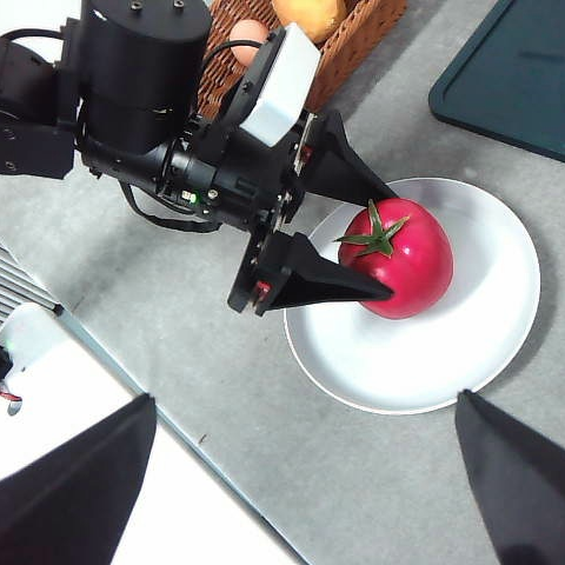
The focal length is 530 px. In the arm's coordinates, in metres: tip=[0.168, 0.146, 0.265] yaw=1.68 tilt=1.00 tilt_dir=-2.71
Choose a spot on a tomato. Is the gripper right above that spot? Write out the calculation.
Tomato: pixel (403, 259)
Where the gripper would land: (489, 531)
Gap right in the image ~ -0.012 m
Gap up in the image ~ 0.144 m
Image right, in the arm's axes = (cos(yaw), sin(yaw)) = (cos(1.68), sin(1.68)) = (-0.109, 0.994)
Image up, in the arm's axes = (-sin(yaw), cos(yaw)) = (-0.994, -0.109)
Move = gap right * image right + gap up * image up = -0.012 * (-0.109, 0.994) + 0.144 * (-0.994, -0.109) = (-0.142, -0.028) m
New position = tip + move = (0.168, 0.146) + (-0.142, -0.028) = (0.026, 0.118) m
Length of the move = sqrt((-0.142)**2 + (-0.028)**2) = 0.145 m
Lined up (within 0.02 m)? 0.145 >= 0.02, so no
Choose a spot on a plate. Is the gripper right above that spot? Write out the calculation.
Plate: pixel (484, 317)
Where the gripper would land: (489, 531)
Gap right in the image ~ 0.021 m
Gap up in the image ~ 0.130 m
Image right, in the arm's axes = (cos(yaw), sin(yaw)) = (cos(1.68), sin(1.68)) = (-0.109, 0.994)
Image up, in the arm's axes = (-sin(yaw), cos(yaw)) = (-0.994, -0.109)
Move = gap right * image right + gap up * image up = 0.021 * (-0.109, 0.994) + 0.130 * (-0.994, -0.109) = (-0.132, 0.007) m
New position = tip + move = (0.168, 0.146) + (-0.132, 0.007) = (0.036, 0.153) m
Length of the move = sqrt((-0.132)**2 + 0.007**2) = 0.132 m
Lined up (within 0.02 m)? 0.132 >= 0.02, so no
